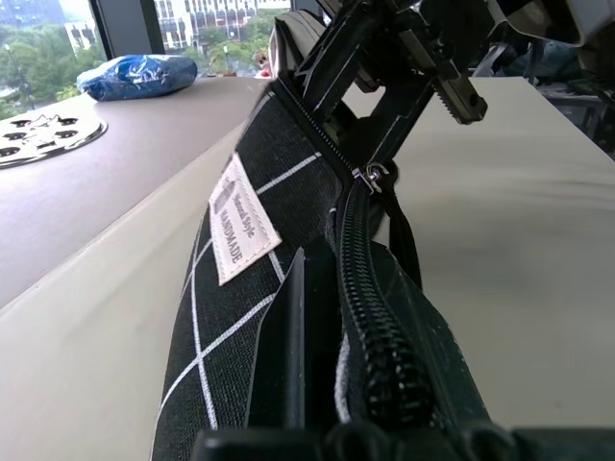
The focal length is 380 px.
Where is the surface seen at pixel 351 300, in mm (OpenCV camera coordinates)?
(7, 12, 68)

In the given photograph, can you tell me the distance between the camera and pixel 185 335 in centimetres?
12.4

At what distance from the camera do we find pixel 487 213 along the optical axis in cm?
26.7

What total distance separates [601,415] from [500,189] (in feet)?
0.620

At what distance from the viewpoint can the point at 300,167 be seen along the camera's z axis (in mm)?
124

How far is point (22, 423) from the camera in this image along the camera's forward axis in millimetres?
149

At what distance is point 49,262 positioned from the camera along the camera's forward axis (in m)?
0.241

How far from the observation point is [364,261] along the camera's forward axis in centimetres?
7.5

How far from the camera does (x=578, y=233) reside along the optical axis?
241 mm

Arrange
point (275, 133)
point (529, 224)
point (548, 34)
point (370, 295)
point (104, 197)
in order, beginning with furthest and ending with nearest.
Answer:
point (104, 197) → point (529, 224) → point (548, 34) → point (275, 133) → point (370, 295)

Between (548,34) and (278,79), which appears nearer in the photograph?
(278,79)

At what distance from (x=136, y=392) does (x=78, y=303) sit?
0.079 m

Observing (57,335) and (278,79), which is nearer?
(278,79)

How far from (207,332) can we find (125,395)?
0.233 feet

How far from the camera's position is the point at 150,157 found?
1.292 ft

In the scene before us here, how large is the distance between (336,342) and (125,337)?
0.156m

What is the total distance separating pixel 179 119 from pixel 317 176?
1.458 feet

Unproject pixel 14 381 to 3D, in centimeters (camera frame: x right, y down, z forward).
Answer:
(-13.1, 6.7, 16.6)

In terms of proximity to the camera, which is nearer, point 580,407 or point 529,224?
point 580,407

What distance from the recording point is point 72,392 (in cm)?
16.0

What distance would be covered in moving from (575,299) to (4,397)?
0.884 feet

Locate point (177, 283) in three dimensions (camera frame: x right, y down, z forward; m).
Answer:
(-0.077, 0.030, 0.219)

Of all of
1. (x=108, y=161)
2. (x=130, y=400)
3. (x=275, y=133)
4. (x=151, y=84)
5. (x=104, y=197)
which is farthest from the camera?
(x=151, y=84)
